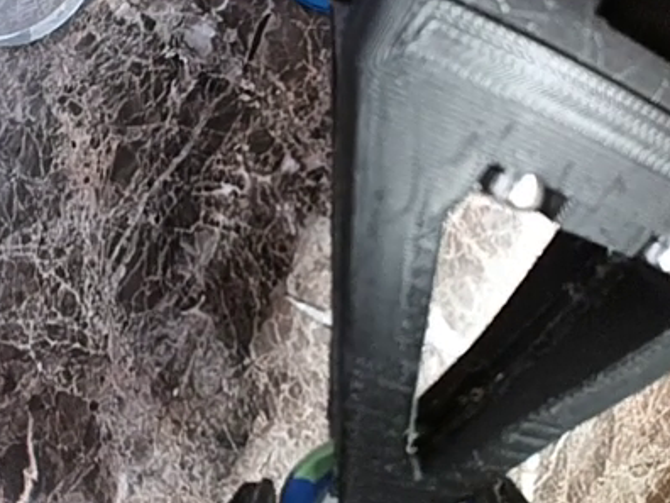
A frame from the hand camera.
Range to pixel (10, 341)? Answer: 16.9 cm.
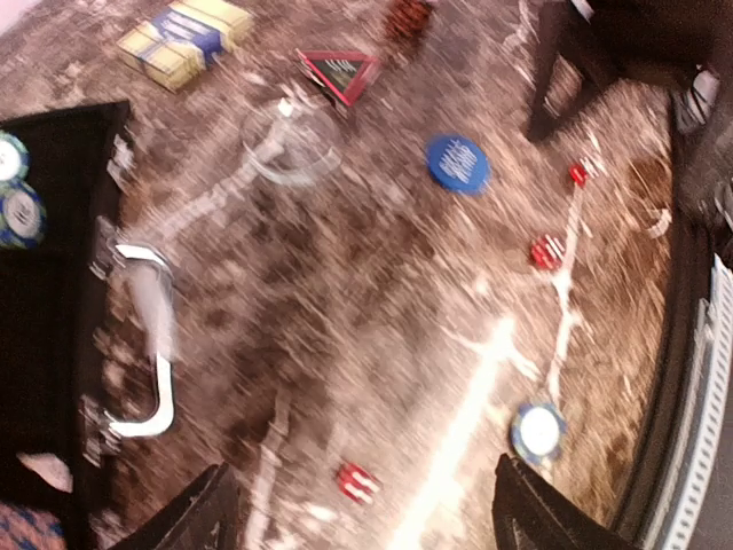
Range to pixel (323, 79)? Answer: 25.5 cm.
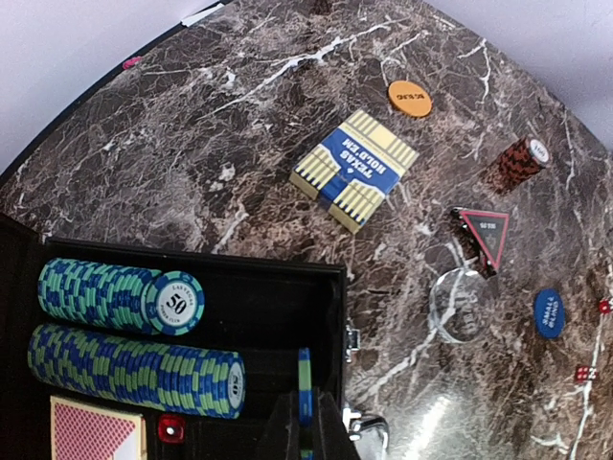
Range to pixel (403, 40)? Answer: 35.5 cm.
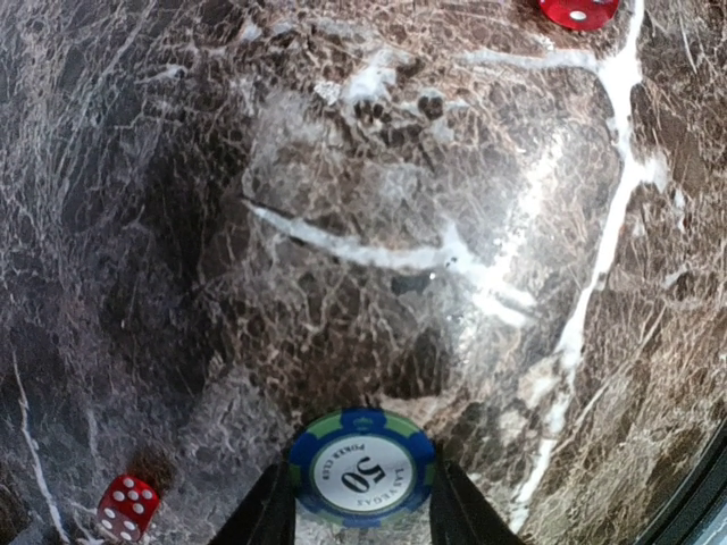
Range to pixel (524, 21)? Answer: 7.5 cm.
